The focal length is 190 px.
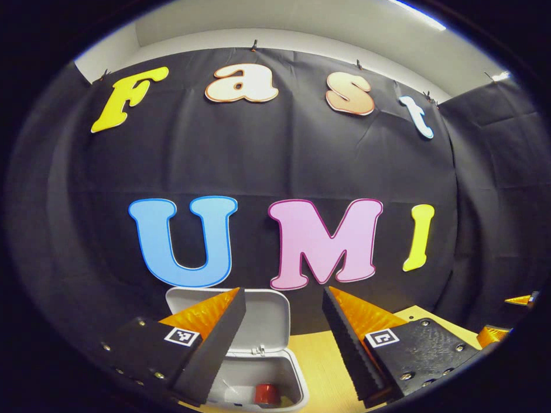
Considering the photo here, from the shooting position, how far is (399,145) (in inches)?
20.42

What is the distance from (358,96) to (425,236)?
65.7 cm

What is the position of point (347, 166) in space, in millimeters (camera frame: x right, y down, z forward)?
(215, -139, 524)

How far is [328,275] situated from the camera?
533 mm

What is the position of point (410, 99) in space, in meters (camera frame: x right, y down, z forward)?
(0.579, -0.545, 0.523)

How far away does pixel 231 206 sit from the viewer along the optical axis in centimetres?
48.6

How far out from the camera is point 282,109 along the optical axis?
48.7 centimetres

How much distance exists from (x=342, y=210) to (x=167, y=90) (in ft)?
2.393

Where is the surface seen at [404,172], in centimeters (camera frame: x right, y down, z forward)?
(44.3, -13.7, 52.9)

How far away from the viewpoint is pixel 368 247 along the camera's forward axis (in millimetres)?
530

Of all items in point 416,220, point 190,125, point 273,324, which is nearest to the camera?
point 273,324

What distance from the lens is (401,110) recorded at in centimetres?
52.2

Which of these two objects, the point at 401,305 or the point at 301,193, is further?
the point at 401,305

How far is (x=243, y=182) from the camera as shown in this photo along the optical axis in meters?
0.492

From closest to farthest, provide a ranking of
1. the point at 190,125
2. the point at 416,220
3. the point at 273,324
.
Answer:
the point at 273,324, the point at 190,125, the point at 416,220

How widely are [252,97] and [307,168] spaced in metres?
0.303

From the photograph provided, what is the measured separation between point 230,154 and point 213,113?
0.160 m

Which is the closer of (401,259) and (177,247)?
(177,247)

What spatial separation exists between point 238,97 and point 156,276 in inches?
26.69

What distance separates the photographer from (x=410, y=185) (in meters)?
0.533

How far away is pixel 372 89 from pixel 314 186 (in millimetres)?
537

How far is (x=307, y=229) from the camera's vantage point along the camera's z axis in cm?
51.2

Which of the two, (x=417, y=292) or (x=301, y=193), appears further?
(x=417, y=292)
